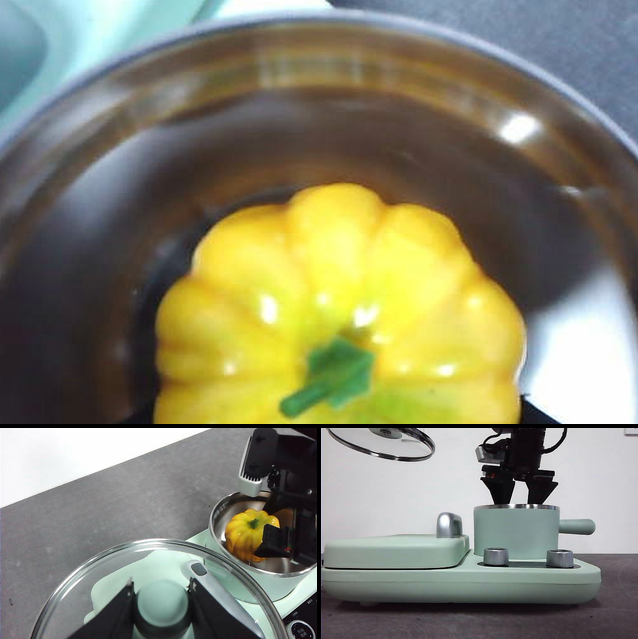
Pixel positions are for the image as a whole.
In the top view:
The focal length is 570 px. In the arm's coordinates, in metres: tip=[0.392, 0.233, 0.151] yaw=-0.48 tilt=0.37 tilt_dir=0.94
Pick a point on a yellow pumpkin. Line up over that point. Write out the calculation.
Yellow pumpkin: at (327, 360)
Where the gripper would land: (339, 418)
Error right in the image: about -0.004 m
Error up in the image: about 0.017 m
Image right, in the arm's axes = (cos(yaw), sin(yaw)) = (cos(-0.48), sin(-0.48)) = (0.887, -0.462)
Image up, in the arm's axes = (-sin(yaw), cos(yaw)) = (0.462, 0.887)
Move = error right * image right + error up * image up = -0.004 * (0.887, -0.462) + 0.017 * (0.462, 0.887) = (0.004, 0.017) m
New position = tip + move = (0.392, 0.233) + (0.004, 0.017) = (0.396, 0.250) m
Distance to move = sqrt(0.004^2 + 0.017^2) = 0.017 m
Lined up to begin with (within 0.02 m)? 0.017 < 0.02, so yes
